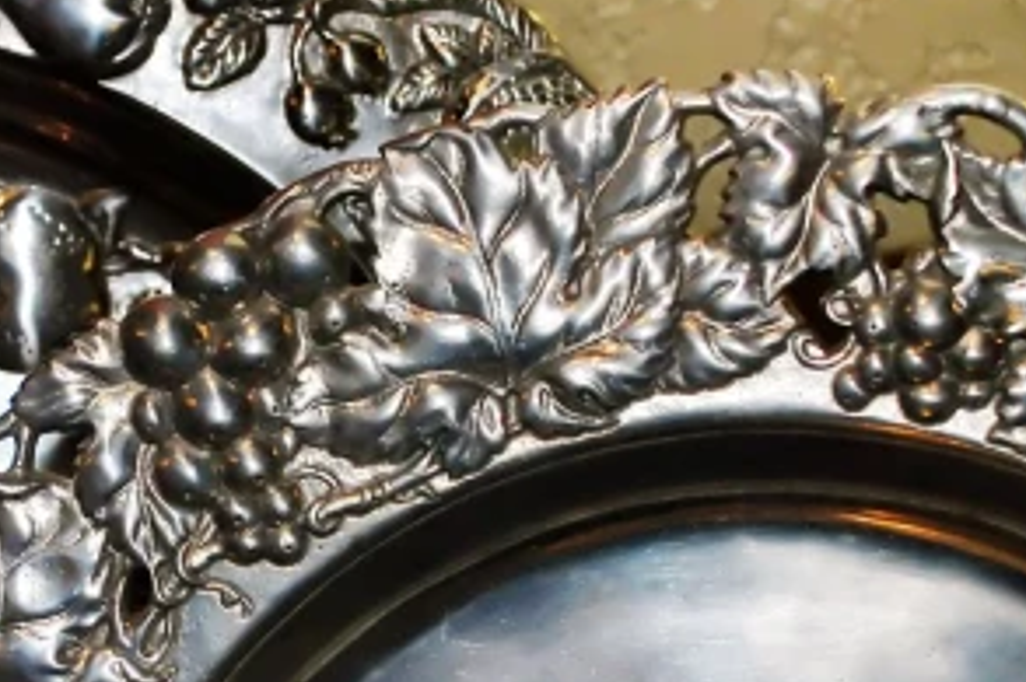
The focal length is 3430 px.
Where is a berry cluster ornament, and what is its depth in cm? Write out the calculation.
Location: (232, 379)
Endpoints: (225, 554), (246, 239)
Size in pixels = √((246 − 225)² + (554 − 239)²) = 316 px
Physical size ≈ 5.3 cm
Depth = focal length × physical size ÷ size in pixels = 3430 × 5.3 ÷ 316 = 57.5 cm
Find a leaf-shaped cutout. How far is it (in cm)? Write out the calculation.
Location: (509, 288)
Endpoints: (330, 449), (677, 131)
Size in pixels = √((677 − 330)² + (449 − 131)²) = 471 px
Physical size ≈ 7.8 cm
Depth = focal length × physical size ÷ size in pixels = 3430 × 7.8 ÷ 471 = 56.8 cm
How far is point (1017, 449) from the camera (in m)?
0.562
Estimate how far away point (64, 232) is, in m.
0.654
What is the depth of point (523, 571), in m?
0.595
